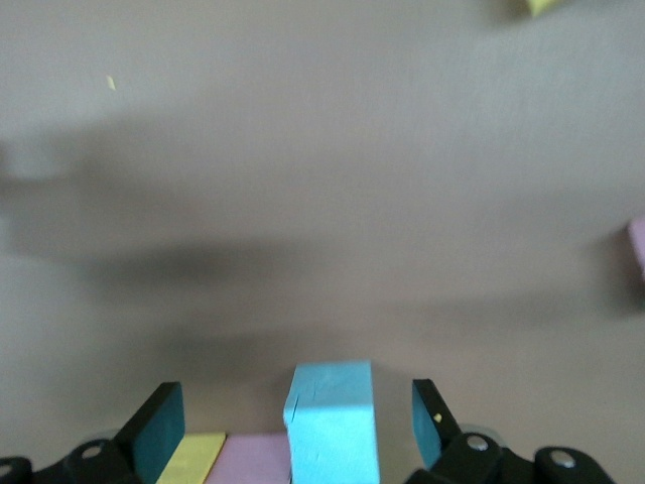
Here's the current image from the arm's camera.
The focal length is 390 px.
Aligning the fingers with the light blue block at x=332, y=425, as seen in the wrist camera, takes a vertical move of 2.5 in down.
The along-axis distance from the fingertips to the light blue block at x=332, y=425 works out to 2.9 in.
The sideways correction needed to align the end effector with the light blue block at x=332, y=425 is 0.6 in to the right.
